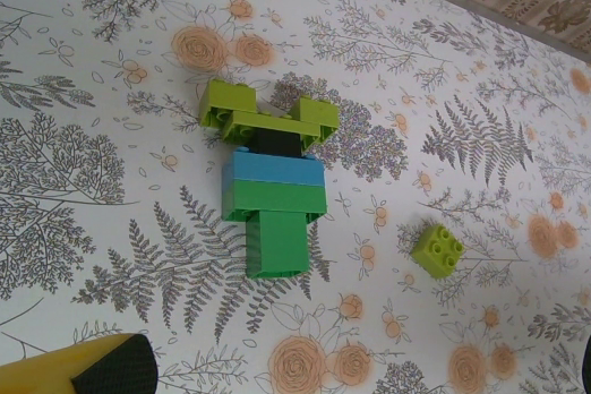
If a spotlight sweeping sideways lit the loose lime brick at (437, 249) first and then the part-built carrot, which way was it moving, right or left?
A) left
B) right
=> A
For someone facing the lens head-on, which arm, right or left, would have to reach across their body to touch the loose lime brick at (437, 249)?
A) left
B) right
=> B
